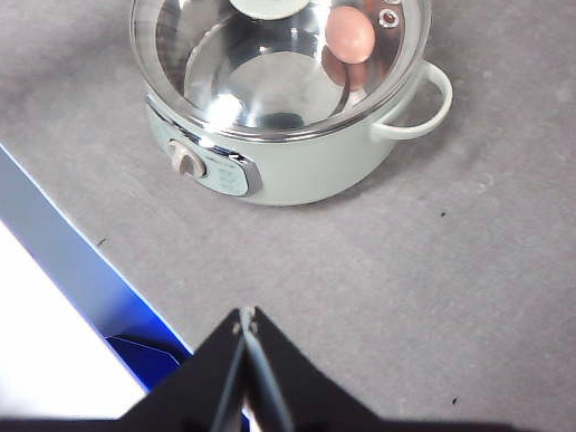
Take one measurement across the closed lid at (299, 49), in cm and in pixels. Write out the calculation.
True size ≈ 23.0 cm
Edges: (134, 49), (422, 49)
Size in the image = 422 - 134 = 288 px
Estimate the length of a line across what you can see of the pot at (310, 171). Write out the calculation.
True size ≈ 23.8 cm
Edges: (144, 82), (450, 82)
Size in the image = 450 - 144 = 306 px
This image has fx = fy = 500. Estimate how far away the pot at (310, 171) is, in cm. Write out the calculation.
Distance = focal length * true size / size in the image = 500 * 23.8 / 306 = 38.9 cm
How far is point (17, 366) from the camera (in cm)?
45.1
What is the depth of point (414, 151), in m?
0.501
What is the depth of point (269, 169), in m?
0.399
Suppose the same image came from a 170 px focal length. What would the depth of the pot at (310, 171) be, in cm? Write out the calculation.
Distance = focal length * true size / size in the image = 170 * 23.8 / 306 = 13.2 cm
